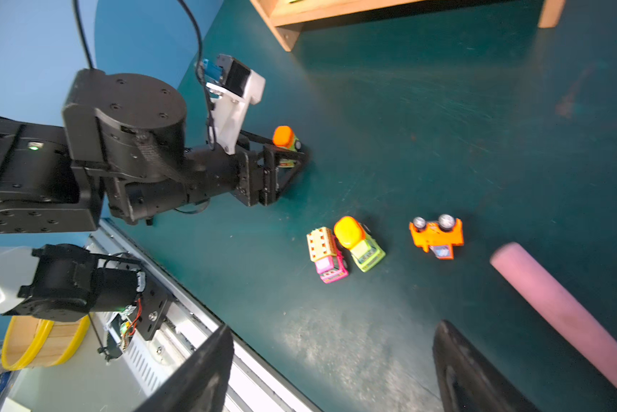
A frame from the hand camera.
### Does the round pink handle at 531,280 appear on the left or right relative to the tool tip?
Right, I think.

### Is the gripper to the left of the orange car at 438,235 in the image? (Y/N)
Y

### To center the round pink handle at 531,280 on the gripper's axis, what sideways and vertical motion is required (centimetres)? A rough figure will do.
You'd move 15 centimetres to the right and 4 centimetres down.

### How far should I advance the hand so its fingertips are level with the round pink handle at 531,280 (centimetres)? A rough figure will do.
7 centimetres ahead.

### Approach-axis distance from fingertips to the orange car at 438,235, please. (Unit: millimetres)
116 millimetres in the pointing direction.

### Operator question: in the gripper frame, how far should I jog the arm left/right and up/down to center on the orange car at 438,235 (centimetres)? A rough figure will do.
To center the orange car at 438,235 on the tool axis, the gripper moves 10 centimetres to the right and 4 centimetres down.

